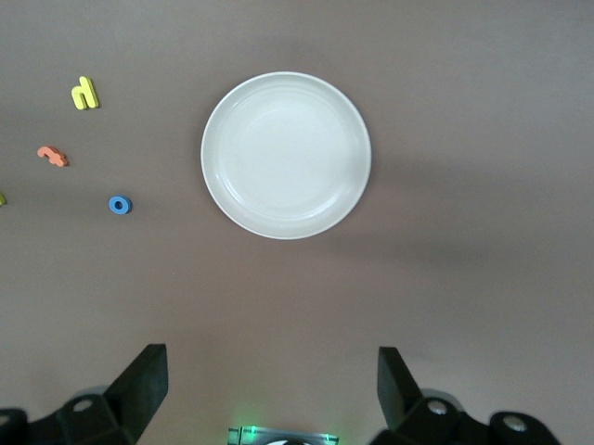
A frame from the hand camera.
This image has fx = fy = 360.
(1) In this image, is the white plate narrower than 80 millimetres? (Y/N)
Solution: N
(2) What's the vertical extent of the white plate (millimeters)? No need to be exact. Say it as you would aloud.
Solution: twenty-one millimetres
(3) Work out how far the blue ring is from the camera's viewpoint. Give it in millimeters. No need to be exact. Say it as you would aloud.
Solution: four hundred sixty-one millimetres
